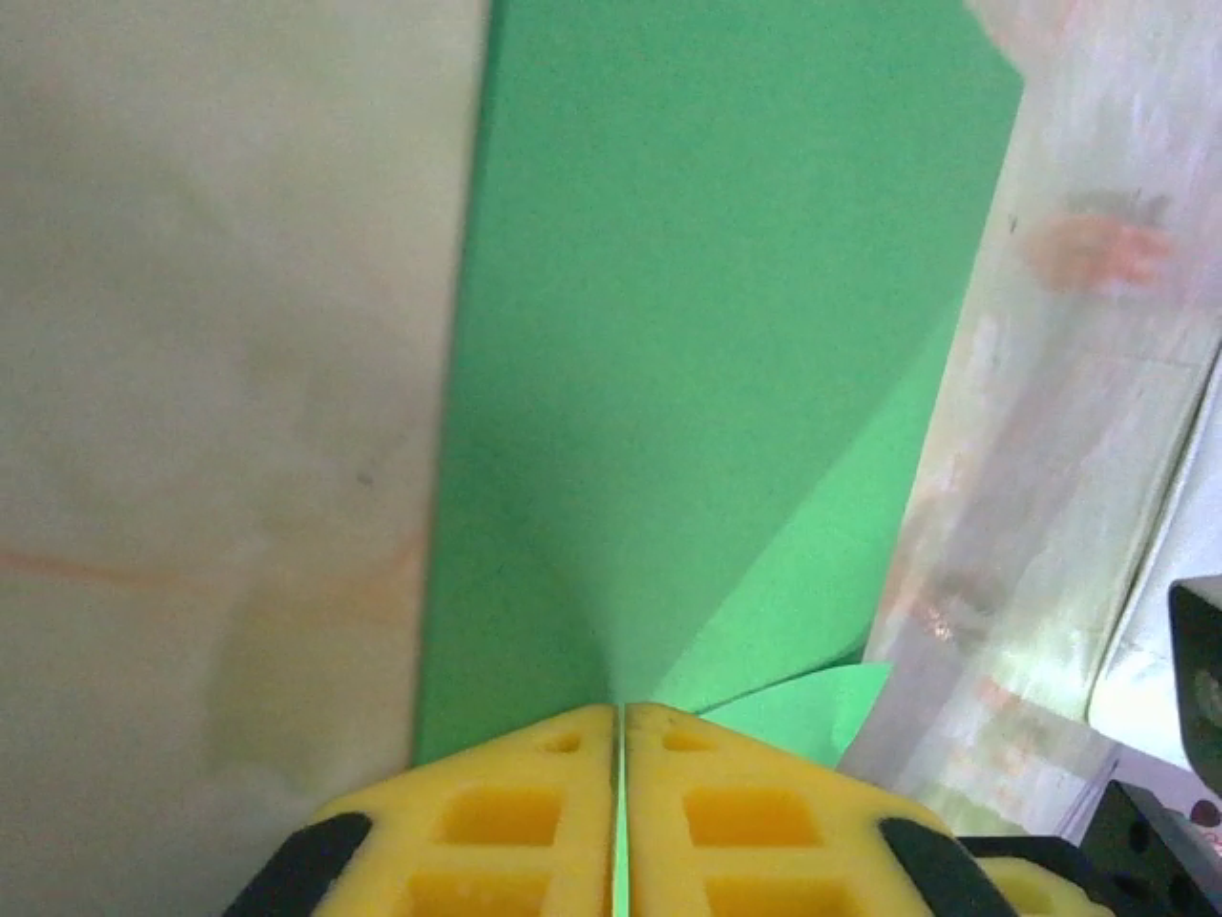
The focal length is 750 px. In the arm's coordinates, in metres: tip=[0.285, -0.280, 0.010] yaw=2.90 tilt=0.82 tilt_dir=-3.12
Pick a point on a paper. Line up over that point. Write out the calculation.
Paper: pixel (707, 344)
Going straight down, the gripper lands at: (619, 692)
Error right in the picture ≈ 0.013 m
Error up in the picture ≈ 0.043 m
Picture right, in the arm's axes = (cos(yaw), sin(yaw)) = (cos(2.90), sin(2.90)) = (-0.971, 0.239)
Picture up, in the arm's axes = (-sin(yaw), cos(yaw)) = (-0.239, -0.971)
Move = error right × picture right + error up × picture up = 0.013 × (-0.971, 0.239) + 0.043 × (-0.239, -0.971) = (-0.023, -0.039) m
New position = tip + move = (0.285, -0.280) + (-0.023, -0.039) = (0.262, -0.319) m
Distance to move = √((-0.023)² + (-0.039)²) = 0.045 m
Lined up before moving (within 0.02 m)? 0.045 ≥ 0.02, so no
